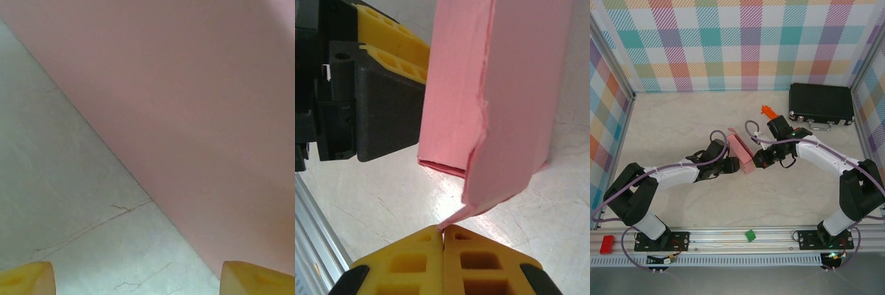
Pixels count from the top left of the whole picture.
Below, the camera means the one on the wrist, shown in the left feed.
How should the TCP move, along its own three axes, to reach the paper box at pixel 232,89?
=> Right: 0.016 m, up: 0.054 m, back: 0.008 m
